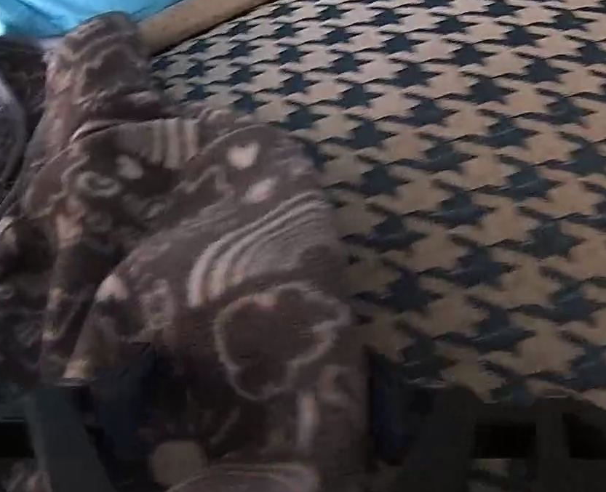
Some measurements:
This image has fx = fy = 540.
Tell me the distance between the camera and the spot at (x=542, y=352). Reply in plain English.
I'd estimate 13.7 centimetres.
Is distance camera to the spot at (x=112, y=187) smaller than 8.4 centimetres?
no
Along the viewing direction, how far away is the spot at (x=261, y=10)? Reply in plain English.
Approximately 27.4 centimetres.
